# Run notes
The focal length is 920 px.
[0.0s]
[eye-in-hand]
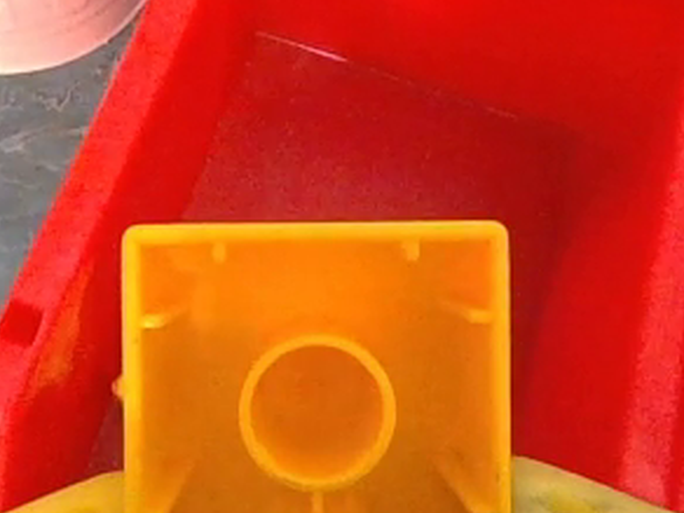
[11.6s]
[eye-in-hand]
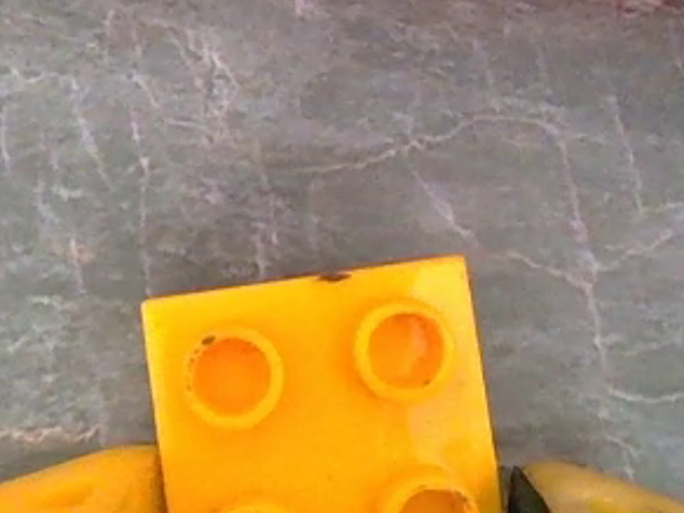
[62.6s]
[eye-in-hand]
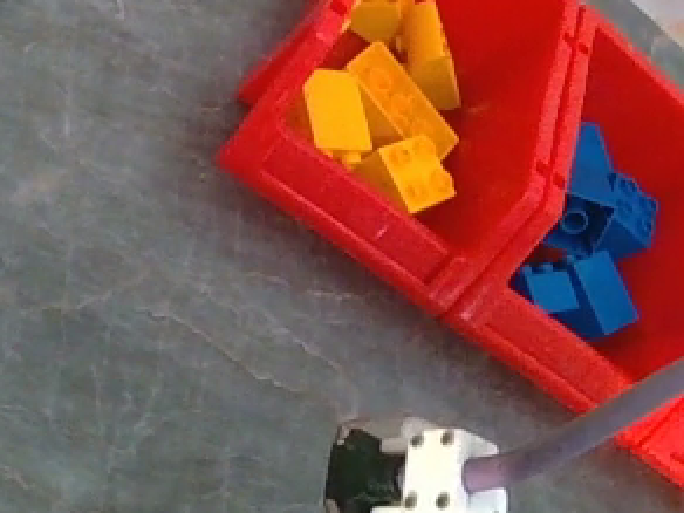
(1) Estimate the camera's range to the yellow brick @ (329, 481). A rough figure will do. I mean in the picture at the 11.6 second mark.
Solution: 9 centimetres, roughly.
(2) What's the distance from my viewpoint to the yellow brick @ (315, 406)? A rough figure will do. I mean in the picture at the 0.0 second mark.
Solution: Approximately 8 centimetres.
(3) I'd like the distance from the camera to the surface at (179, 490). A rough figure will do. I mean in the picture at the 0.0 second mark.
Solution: Roughly 8 centimetres from the viewpoint.
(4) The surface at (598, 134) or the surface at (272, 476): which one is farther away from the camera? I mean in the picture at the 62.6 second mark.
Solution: My answer is the surface at (598, 134).
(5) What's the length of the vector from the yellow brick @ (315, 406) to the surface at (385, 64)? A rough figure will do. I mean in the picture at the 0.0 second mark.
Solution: About 19 centimetres.
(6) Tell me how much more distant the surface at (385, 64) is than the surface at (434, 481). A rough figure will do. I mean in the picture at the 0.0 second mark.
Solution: Estimated 18 centimetres.
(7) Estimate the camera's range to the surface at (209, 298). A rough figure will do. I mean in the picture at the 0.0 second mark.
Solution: I'd say 8 centimetres.
